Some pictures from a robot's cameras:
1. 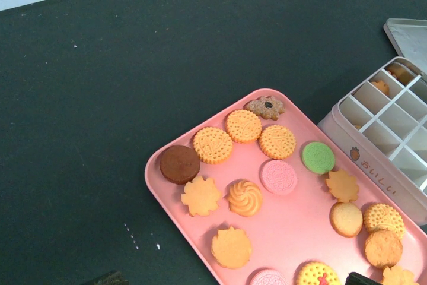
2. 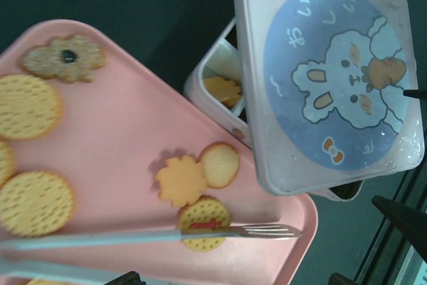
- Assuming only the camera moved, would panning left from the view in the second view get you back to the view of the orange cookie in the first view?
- Yes.
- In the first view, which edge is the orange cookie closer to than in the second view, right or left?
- Right.
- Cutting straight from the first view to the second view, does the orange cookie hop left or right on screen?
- Left.
